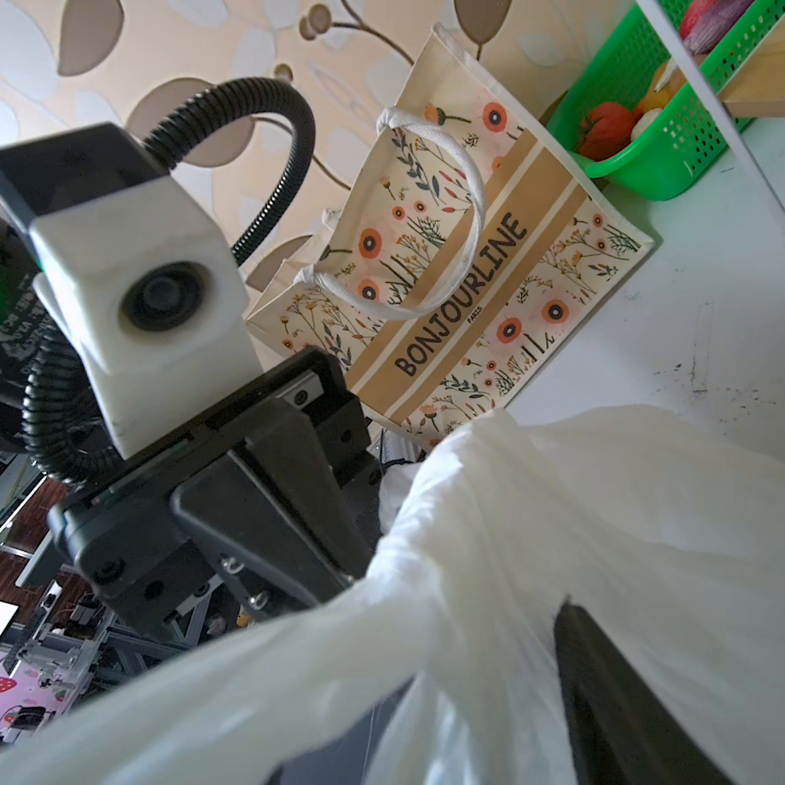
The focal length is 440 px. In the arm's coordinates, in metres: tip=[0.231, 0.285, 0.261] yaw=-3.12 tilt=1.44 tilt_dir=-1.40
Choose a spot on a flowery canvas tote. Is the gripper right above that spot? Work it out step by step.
Flowery canvas tote: at (439, 366)
Going straight down, the gripper lands at: (422, 632)
Error right in the image ≈ -0.151 m (as if seen from straight overhead; perspective puts the point's pixel right of the landing spot)
Error up in the image ≈ 0.385 m
Image right, in the arm's axes = (cos(yaw), sin(yaw)) = (cos(-3.12), sin(-3.12)) = (-1.000, -0.022)
Image up, in the arm's axes = (-sin(yaw), cos(yaw)) = (0.022, -1.000)
Move = error right × image right + error up × image up = -0.151 × (-1.000, -0.022) + 0.385 × (0.022, -1.000) = (0.159, -0.382) m
Target = tip + move = (0.231, 0.285) + (0.159, -0.382) = (0.390, -0.097) m
Distance to move = √(0.159² + (-0.382)²) = 0.414 m
Lined up (within 0.02 m)? 0.414 ≥ 0.02, so no
